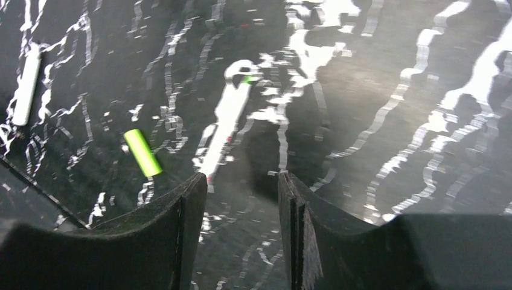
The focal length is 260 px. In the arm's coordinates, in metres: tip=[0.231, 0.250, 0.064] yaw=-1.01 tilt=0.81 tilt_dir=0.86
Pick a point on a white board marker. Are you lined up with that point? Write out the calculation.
White board marker: pixel (32, 61)
Spot straight below the gripper: (264, 163)
Error right in the picture ≈ -0.215 m
Error up in the picture ≈ 0.086 m
Picture right, in the arm's axes = (cos(yaw), sin(yaw)) = (cos(-1.01), sin(-1.01)) = (0.532, -0.847)
Picture up, in the arm's axes = (-sin(yaw), cos(yaw)) = (0.847, 0.532)
Move = error right × picture right + error up × picture up = -0.215 × (0.532, -0.847) + 0.086 × (0.847, 0.532) = (-0.042, 0.228) m
Goal = tip + move = (0.231, 0.250) + (-0.042, 0.228) = (0.189, 0.478) m
Length of the move = √((-0.042)² + 0.228²) = 0.232 m
Lined up (within 0.02 m)? 0.232 ≥ 0.02, so no
